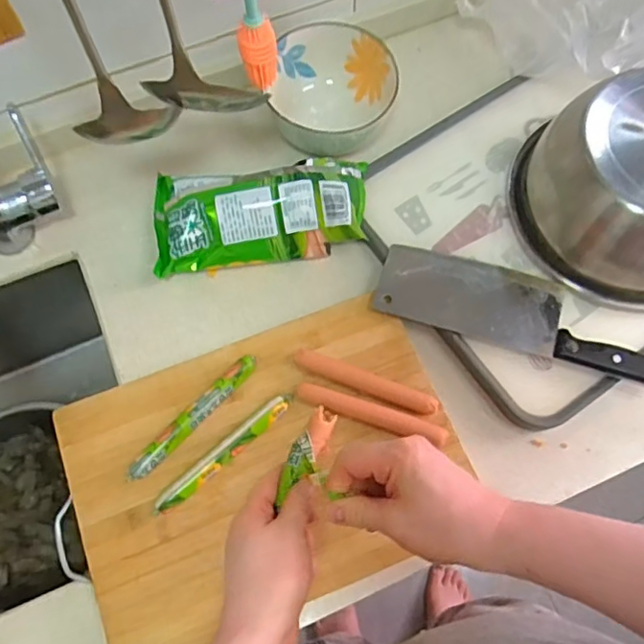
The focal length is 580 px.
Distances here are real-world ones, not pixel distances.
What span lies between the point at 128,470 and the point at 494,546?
1.153 feet

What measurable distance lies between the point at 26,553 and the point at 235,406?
0.380 m

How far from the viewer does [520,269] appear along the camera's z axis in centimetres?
61.9

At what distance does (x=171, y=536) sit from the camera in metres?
0.536

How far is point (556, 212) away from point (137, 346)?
454 millimetres

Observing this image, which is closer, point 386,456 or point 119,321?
point 386,456

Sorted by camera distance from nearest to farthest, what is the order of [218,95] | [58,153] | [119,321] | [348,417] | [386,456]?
1. [386,456]
2. [218,95]
3. [348,417]
4. [119,321]
5. [58,153]

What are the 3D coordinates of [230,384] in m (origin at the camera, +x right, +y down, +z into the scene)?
(-0.089, 0.061, 0.569)

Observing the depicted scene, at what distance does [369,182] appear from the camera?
2.153 feet

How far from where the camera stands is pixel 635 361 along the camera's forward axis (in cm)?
56.7

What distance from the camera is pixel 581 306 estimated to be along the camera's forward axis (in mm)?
604

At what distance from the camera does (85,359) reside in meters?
0.862

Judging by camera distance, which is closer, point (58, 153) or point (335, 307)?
point (335, 307)

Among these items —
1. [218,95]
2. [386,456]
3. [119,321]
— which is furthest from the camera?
[119,321]

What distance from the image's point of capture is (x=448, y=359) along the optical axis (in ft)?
1.959

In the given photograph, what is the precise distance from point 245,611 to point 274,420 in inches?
8.68

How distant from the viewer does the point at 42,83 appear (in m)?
0.599

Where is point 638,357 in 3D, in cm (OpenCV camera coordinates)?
(30.8, 3.5, 56.8)

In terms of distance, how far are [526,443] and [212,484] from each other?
1.017 feet

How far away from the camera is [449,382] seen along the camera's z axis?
593 mm

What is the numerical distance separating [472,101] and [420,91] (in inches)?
2.60

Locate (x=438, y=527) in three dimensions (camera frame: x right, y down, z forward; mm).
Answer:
(70, 124, 353)
